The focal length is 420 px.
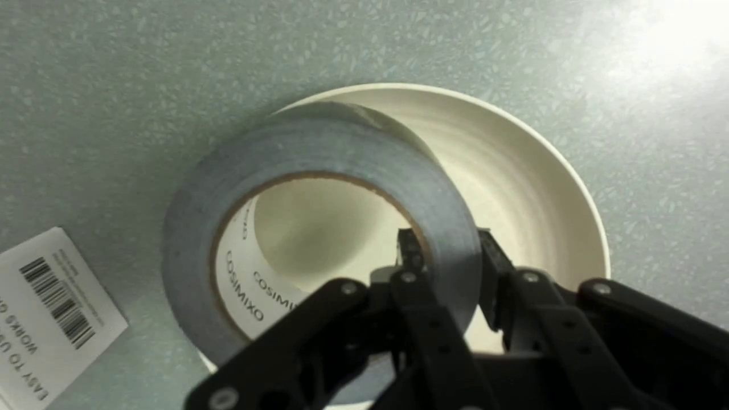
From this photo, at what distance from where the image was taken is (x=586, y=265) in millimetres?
235

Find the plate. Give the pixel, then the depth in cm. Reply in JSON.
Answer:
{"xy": [547, 188], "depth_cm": 23.0}

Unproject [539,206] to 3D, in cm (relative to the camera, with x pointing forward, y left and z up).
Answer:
(24.1, -10.0, 0.0)

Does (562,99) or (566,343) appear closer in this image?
(566,343)

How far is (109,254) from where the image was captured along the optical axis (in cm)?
29.1

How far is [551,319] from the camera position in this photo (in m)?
0.099

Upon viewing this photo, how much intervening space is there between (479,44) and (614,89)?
0.081 meters

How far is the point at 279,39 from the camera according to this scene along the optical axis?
0.238 metres

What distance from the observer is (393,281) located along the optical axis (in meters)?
0.126

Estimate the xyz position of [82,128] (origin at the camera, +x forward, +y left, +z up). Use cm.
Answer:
(26.1, 17.7, 4.9)

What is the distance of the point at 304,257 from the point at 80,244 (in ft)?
0.516

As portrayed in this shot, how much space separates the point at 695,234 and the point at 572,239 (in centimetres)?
9.4

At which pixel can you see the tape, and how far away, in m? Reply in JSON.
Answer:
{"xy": [318, 148], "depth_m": 0.132}

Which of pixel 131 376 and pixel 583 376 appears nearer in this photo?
pixel 583 376

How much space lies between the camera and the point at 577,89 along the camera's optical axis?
237mm

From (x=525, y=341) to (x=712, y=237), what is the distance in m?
0.233

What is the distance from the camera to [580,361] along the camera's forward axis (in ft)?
0.277

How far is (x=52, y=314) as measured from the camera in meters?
0.257

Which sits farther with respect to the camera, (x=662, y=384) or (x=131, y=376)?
(x=131, y=376)
